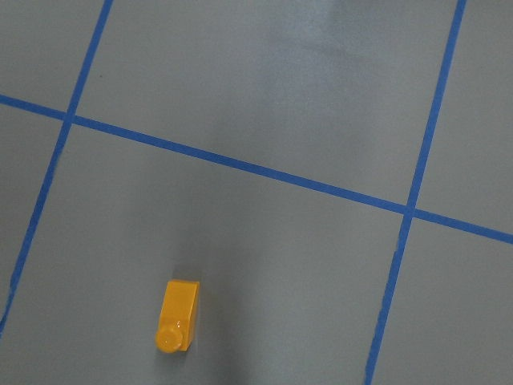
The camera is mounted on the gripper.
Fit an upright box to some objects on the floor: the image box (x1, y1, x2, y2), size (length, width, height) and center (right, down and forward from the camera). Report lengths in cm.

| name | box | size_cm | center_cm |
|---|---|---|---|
| orange rectangular block | [156, 280, 200, 353] | [6.2, 3.3, 5.3] | [-7.9, 12.3, 38.1] |

